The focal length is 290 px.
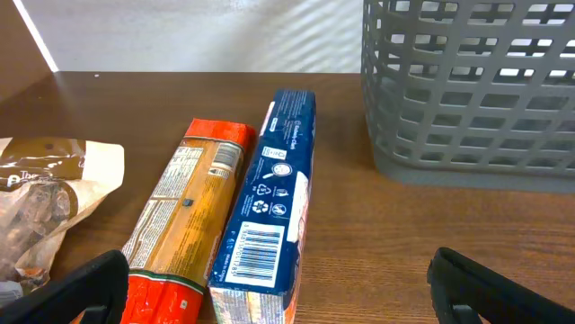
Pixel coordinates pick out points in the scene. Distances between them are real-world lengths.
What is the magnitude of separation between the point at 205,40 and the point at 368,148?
0.391m

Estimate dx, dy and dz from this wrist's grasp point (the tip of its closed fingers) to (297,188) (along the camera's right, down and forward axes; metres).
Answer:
(0.008, -0.013, 0.145)

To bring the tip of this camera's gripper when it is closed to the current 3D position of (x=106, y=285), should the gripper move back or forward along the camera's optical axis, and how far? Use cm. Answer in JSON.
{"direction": "back", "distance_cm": 2.2}

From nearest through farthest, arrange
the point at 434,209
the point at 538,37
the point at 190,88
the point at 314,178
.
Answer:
1. the point at 538,37
2. the point at 434,209
3. the point at 314,178
4. the point at 190,88

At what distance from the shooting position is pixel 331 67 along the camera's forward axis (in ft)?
1.943

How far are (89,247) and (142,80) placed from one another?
406mm

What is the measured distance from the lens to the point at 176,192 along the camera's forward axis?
29.1 cm

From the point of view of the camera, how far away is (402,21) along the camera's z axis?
238 millimetres

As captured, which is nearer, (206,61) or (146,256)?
(146,256)

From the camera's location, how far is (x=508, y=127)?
0.259 metres

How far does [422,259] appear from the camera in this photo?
0.883 feet

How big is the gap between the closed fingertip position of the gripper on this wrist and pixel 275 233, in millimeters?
111

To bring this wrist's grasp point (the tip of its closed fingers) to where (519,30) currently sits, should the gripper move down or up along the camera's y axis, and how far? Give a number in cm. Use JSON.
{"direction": "up", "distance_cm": 12.7}

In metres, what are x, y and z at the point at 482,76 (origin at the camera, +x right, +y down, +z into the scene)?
(0.155, -0.069, 0.231)

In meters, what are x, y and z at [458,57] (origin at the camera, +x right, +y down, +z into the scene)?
(0.132, -0.082, 0.225)

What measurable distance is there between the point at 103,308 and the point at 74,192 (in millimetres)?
279

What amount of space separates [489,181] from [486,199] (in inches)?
0.82

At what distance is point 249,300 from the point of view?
0.586 feet

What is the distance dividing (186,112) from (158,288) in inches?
12.92

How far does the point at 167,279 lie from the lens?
0.223 metres

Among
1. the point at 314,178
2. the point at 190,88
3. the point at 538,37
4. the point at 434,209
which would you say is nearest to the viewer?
the point at 538,37

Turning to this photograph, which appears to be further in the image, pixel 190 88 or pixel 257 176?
pixel 190 88

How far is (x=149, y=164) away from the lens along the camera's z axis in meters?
0.383

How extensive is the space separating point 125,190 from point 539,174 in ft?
1.492

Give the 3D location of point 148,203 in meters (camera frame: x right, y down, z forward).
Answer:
(-0.137, 0.040, 0.283)

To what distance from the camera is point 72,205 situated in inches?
11.31

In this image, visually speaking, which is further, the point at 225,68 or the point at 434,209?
the point at 225,68
